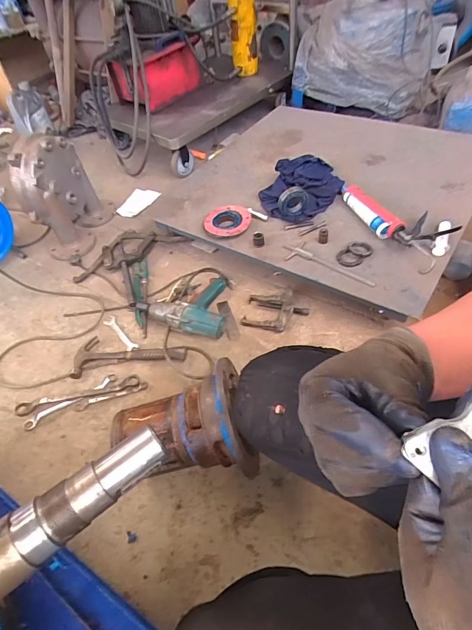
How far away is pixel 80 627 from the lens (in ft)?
1.551

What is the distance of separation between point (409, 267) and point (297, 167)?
1.642ft

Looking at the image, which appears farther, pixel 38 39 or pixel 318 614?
pixel 38 39

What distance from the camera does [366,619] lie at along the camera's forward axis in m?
0.353

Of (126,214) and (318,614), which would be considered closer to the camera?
(318,614)

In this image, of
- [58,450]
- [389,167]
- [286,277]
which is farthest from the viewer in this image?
[389,167]

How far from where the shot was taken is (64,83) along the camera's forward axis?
78.84 inches

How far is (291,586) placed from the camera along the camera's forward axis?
412mm

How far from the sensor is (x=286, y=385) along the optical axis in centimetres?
44.0

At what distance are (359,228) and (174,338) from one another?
2.122 feet

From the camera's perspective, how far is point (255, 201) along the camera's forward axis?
1252 mm

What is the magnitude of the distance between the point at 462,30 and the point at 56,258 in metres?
2.516

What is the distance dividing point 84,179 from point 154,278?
502mm

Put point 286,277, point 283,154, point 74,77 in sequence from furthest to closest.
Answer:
point 74,77
point 283,154
point 286,277

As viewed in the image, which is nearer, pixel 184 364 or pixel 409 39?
pixel 184 364

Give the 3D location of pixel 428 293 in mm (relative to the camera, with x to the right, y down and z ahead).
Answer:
(493, -56, 923)

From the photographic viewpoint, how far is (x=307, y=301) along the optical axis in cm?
107.7

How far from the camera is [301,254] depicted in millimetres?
1063

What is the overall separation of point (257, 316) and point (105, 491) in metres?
0.758

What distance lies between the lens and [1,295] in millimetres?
1234

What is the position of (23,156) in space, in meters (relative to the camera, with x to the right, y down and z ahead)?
(-0.660, -0.493, 1.121)

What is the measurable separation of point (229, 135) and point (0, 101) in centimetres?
163.6

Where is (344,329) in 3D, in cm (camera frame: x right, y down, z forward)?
(30.6, 3.9, 101.7)
